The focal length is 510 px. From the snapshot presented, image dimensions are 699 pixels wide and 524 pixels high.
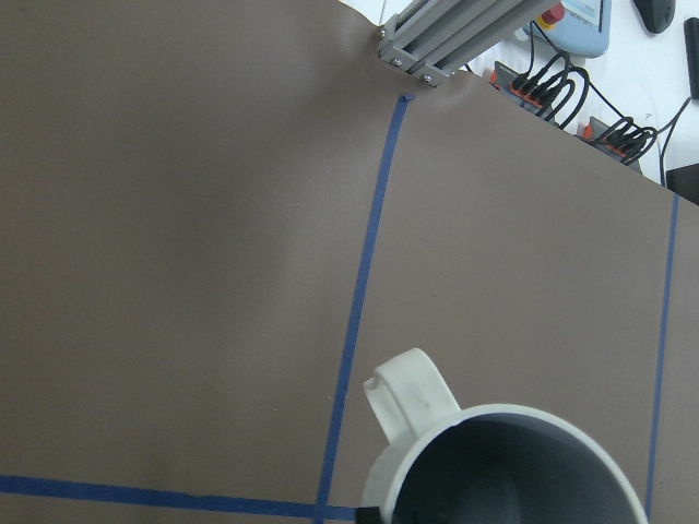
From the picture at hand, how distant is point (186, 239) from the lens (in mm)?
358

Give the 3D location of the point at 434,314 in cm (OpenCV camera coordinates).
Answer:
(7.4, 4.4, 44.8)

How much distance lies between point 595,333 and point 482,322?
0.16 metres

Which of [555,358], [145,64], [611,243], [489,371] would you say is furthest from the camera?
[611,243]

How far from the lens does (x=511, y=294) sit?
0.49 meters

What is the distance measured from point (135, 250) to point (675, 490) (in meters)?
0.63

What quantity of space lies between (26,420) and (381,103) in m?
0.35

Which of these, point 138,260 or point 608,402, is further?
point 608,402

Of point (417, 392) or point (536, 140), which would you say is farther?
point (536, 140)

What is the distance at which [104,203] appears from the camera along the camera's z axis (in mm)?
337

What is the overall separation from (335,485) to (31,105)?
13.39 inches

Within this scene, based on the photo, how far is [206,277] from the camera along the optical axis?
36.2 centimetres

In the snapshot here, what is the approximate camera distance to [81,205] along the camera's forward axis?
1.085 feet

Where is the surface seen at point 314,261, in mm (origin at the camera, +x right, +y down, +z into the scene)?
(-28, -3, 400)

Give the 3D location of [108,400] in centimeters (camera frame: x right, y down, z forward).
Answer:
(-15.6, 8.7, 32.8)

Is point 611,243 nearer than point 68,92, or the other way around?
point 68,92

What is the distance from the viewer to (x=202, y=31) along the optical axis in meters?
0.38

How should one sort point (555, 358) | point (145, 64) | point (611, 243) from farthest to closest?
point (611, 243) > point (555, 358) > point (145, 64)

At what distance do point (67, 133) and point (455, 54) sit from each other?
298mm

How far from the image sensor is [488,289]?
18.81 inches

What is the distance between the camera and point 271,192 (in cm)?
39.0

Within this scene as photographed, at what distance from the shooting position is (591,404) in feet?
1.73

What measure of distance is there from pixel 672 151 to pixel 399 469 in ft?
2.77
